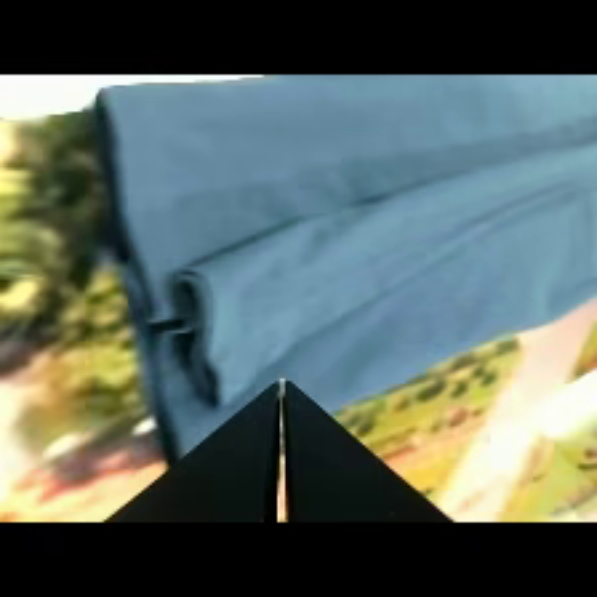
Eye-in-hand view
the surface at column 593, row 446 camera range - 53.4 centimeters.
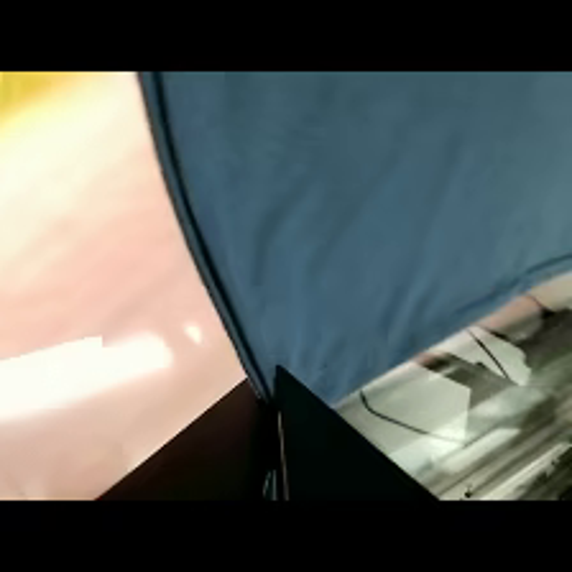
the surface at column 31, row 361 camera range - 21.1 centimeters.
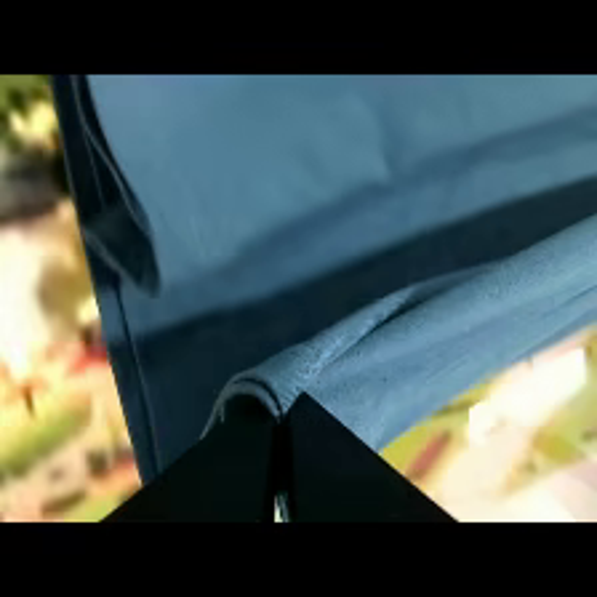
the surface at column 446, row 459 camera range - 38.7 centimeters.
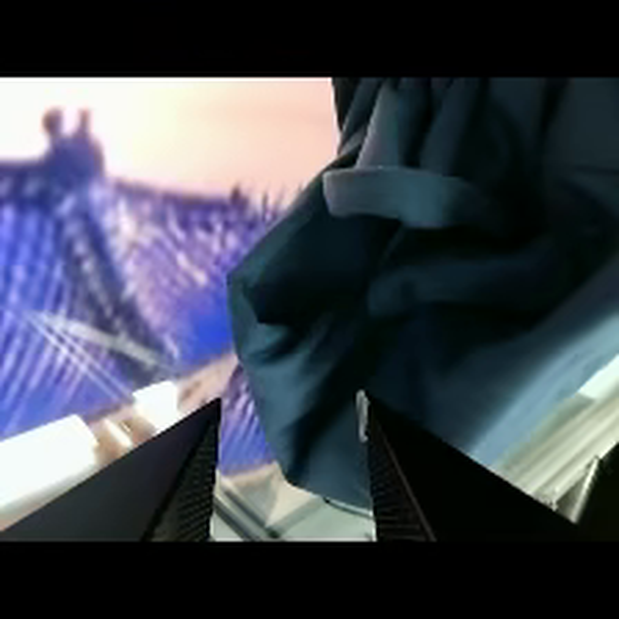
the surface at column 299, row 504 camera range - 34.3 centimeters.
